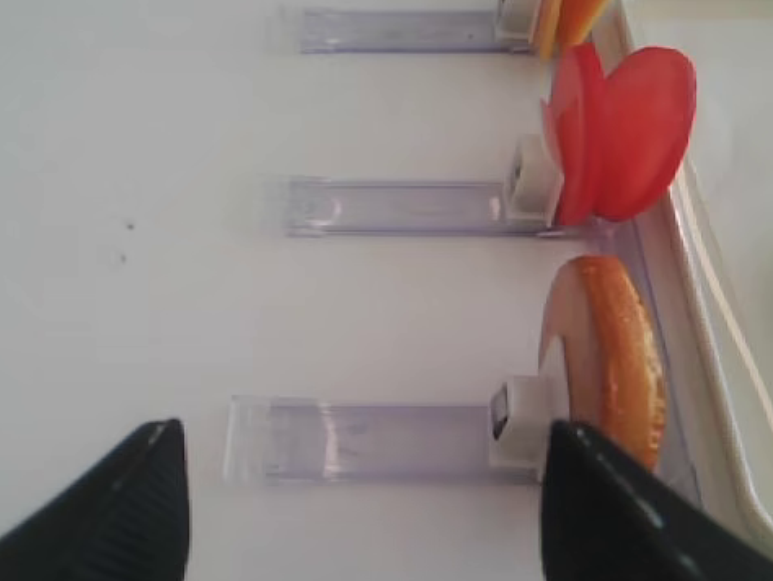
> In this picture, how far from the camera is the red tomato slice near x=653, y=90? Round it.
14 in.
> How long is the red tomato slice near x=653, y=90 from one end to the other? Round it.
3 in.
